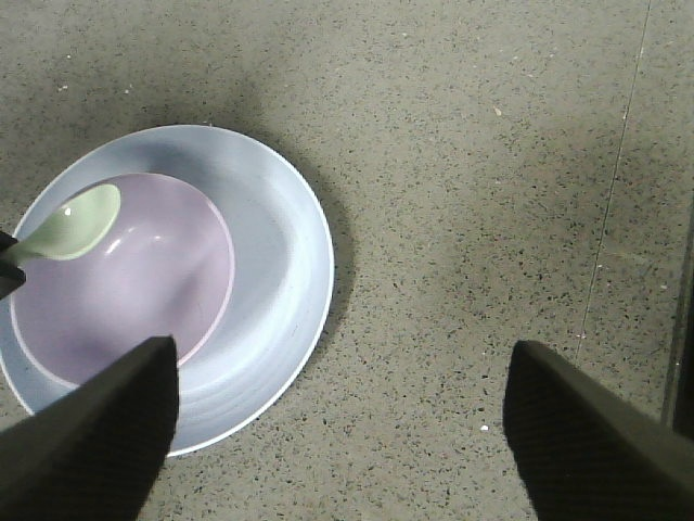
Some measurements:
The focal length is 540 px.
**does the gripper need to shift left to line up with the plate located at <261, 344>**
Yes

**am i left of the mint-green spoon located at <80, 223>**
No

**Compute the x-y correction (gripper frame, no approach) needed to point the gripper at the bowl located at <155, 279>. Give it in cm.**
Left 13.0 centimetres and down 8.6 centimetres

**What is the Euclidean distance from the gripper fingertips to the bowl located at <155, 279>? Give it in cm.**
Roughly 28.4 centimetres

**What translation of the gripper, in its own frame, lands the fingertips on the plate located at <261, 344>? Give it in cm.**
Left 5.4 centimetres, down 11.7 centimetres and forward 20.2 centimetres

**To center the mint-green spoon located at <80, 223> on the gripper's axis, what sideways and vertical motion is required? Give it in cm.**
Left 14.6 centimetres and down 2.6 centimetres

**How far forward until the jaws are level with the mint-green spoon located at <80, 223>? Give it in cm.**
Roughly 18.3 centimetres

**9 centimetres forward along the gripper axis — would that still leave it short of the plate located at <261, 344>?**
Yes

